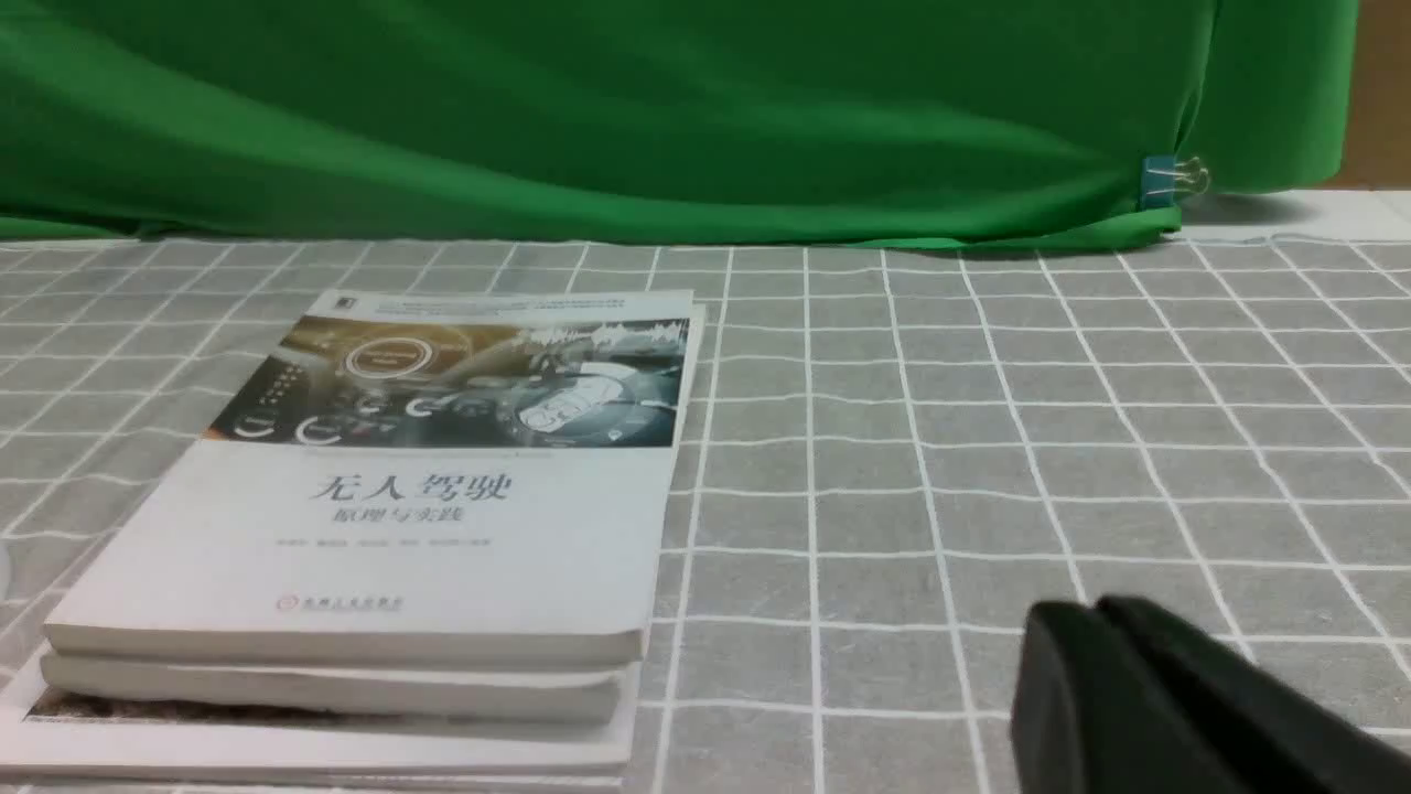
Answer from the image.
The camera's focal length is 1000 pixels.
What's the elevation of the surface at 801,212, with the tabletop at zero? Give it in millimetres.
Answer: 16 mm
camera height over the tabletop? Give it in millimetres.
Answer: 250 mm
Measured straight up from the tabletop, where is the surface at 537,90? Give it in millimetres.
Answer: 94 mm
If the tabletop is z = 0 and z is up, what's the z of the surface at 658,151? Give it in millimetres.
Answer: 55 mm
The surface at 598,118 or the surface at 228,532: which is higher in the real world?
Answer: the surface at 598,118
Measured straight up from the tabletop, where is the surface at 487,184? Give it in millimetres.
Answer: 35 mm
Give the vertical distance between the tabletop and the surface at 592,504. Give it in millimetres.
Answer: 30 mm
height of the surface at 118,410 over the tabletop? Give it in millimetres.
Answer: 0 mm
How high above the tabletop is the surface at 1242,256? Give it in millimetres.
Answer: 0 mm
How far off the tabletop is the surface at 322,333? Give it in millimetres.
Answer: 37 mm
